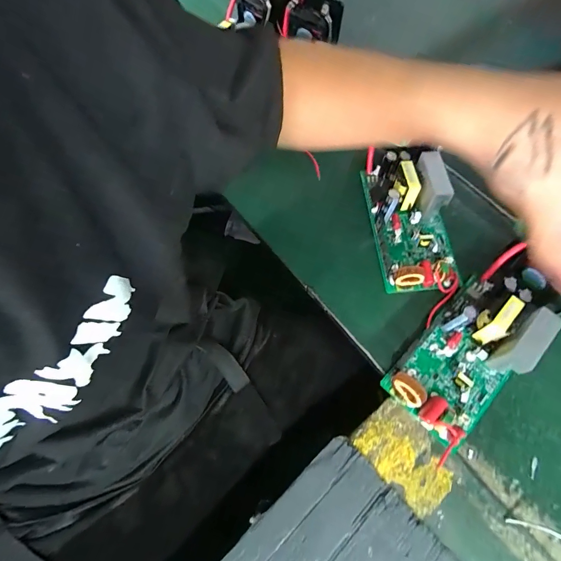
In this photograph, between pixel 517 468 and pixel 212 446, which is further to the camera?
pixel 212 446

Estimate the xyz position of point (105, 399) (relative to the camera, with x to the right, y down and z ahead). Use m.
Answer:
(-0.173, 0.118, 0.360)

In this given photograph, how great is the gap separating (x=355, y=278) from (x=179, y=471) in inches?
13.33

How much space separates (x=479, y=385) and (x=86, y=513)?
1.455 feet

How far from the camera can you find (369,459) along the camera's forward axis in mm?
332

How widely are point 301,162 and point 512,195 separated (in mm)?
326

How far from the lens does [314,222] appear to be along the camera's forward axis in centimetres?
50.4

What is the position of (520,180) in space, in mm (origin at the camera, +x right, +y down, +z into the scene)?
(139, -58, 186)

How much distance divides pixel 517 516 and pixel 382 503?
0.415 feet

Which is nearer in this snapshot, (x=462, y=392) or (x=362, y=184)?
(x=462, y=392)

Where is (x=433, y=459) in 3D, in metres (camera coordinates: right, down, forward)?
(0.151, 0.175, 0.330)

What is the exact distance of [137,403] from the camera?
0.360 meters

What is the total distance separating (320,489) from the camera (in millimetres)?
325

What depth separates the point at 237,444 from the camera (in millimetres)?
477

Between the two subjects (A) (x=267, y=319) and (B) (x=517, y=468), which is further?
(A) (x=267, y=319)

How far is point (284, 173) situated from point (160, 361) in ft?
0.975

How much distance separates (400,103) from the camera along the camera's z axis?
0.781ft

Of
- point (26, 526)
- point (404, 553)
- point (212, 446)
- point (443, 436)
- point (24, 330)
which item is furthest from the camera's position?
point (212, 446)

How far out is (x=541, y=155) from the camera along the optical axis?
174 millimetres

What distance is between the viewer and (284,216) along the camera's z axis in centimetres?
50.9

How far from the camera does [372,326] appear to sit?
410 mm

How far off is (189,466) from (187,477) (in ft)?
0.038

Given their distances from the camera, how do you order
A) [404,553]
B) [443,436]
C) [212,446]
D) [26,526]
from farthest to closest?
[212,446], [26,526], [443,436], [404,553]
